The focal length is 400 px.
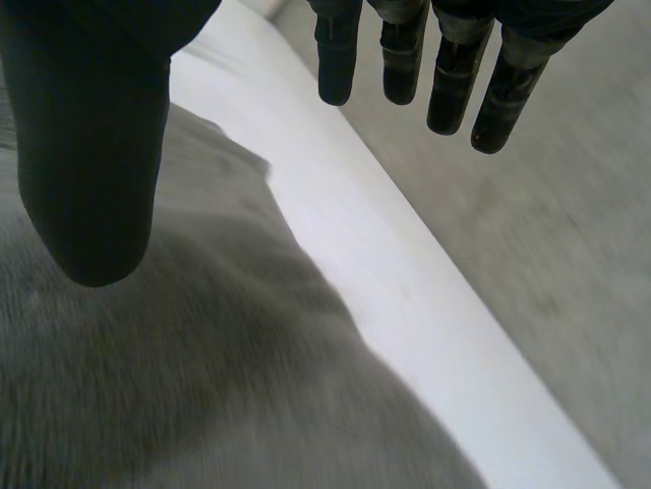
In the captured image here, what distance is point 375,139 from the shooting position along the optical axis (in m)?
0.73

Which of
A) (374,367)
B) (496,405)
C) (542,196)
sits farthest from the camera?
(542,196)

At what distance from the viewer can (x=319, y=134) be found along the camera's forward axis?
1.902ft

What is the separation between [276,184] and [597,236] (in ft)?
1.46

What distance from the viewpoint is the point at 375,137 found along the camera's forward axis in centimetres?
72.7

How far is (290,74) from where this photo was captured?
2.259ft

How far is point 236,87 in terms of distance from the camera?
0.47m

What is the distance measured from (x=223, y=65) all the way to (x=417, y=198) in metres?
0.37

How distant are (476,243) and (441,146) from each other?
0.17 metres

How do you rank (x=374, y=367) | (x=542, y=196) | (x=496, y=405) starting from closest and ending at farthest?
(x=374, y=367) < (x=496, y=405) < (x=542, y=196)

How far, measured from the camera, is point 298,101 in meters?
0.61

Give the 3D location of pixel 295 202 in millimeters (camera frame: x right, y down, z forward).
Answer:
(-25, -37, 380)

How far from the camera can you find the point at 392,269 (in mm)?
440

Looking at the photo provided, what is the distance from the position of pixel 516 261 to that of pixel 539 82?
0.26 m

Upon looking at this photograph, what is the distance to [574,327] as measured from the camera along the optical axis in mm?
548

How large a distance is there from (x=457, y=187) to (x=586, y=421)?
1.224ft

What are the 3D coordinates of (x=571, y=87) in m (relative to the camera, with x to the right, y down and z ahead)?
(0.348, -0.215, 0.554)

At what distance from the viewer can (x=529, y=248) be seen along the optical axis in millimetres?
582

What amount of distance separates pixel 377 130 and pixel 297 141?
0.27 metres

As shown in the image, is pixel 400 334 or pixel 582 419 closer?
pixel 400 334

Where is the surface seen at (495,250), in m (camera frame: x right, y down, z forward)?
(0.264, 0.014, 0.607)

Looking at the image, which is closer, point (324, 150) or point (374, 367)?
point (374, 367)

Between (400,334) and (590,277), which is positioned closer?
(400,334)
